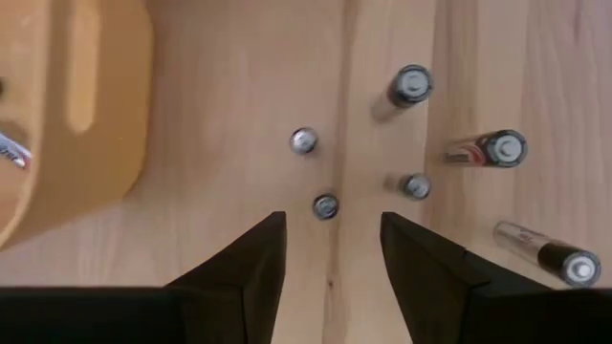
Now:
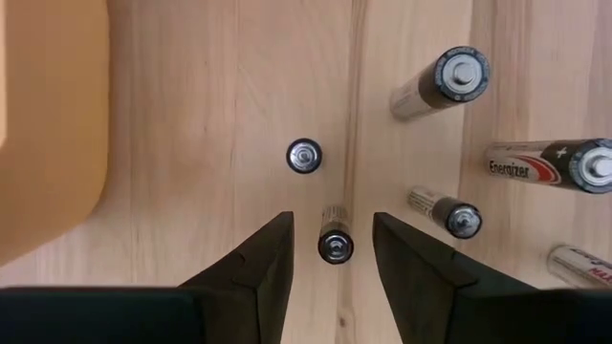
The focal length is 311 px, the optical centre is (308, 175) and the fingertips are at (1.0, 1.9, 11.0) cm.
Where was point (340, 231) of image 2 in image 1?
[330, 195]
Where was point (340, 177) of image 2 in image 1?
[332, 165]
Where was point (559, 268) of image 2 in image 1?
[501, 238]
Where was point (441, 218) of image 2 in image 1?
[402, 189]
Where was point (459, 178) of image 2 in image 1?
[424, 166]
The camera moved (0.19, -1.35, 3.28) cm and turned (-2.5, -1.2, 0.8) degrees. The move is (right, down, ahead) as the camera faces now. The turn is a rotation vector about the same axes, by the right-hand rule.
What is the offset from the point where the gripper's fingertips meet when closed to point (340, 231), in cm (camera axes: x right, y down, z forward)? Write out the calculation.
In image 1: (330, 195)
Lens distortion: small
Corrected for the turn = (330, 195) rotated by (2.5, 1.2, -0.8) degrees = (337, 181)
Parallax in y = 181 − 231 = -50 px
Pixels from centre = 181 − 175 = 6 px
Depth = (focal length × move down − pixels from centre × move ahead) / parallax = (311 × (-1.35) − 6 × 3.28) / (-50) = (-419.85 − 19.68) / (-50) = -439.53 / (-50) = 8.8 cm
Right of the camera = (x − centre x) × depth / focal length = (340 − 308) × 8.8 / 311 = 0.9 cm
Down from the camera = (y − centre y) × depth / focal length = (231 − 175) × 8.8 / 311 = 1.6 cm
From the fingertips = (right, down, depth) − fingertips = (0.9, 1.6, 8.8) − (1.0, 1.9, 11.0) = (-0.1, -0.3, -2.2) cm
Between the fingers? maybe
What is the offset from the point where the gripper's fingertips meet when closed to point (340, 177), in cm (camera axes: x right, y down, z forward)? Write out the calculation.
In image 1: (332, 165)
Lens distortion: small
Corrected for the turn = (332, 165) rotated by (2.5, 1.2, -0.8) degrees = (338, 151)
Parallax in y = 151 − 177 = -26 px
Pixels from centre = 151 − 175 = -24 px
Depth = (focal length × move down − pixels from centre × move ahead) / parallax = (311 × (-1.35) − (-24) × 3.28) / (-26) = (-419.85 − (-78.72)) / (-26) = -341.13 / (-26) = 13.1 cm
Right of the camera = (x − centre x) × depth / focal length = (340 − 308) × 13.1 / 311 = 1.3 cm
Down from the camera = (y − centre y) × depth / focal length = (177 − 175) × 13.1 / 311 = 0.1 cm
From the fingertips = (right, down, depth) − fingertips = (1.3, 0.1, 13.1) − (1.0, 1.9, 11.0) = (0.3, -1.8, 2.1) cm
Between the fingers? no
